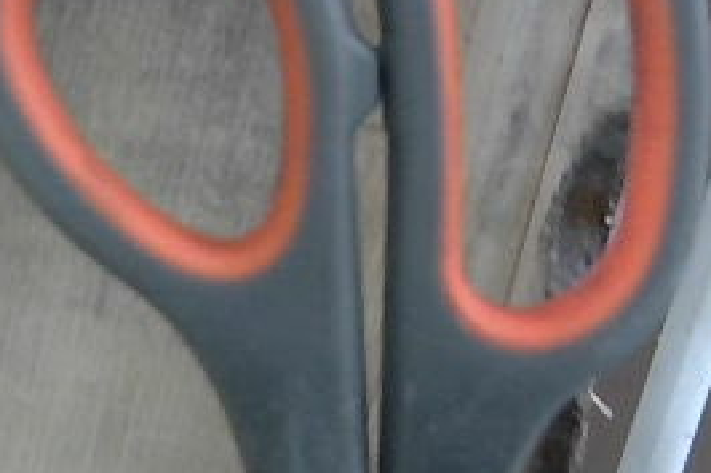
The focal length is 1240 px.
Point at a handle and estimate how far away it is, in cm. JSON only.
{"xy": [477, 370], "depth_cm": 13.6}
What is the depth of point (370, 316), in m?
0.16
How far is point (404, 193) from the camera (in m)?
0.14
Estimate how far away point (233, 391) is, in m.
0.14
